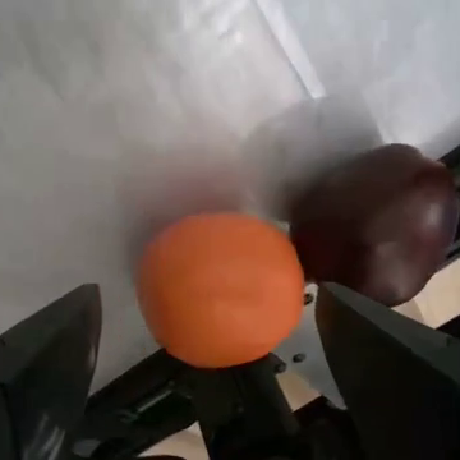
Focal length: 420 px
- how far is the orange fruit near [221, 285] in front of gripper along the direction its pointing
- Approx. 5 centimeters.
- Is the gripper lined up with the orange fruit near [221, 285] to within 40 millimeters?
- Yes
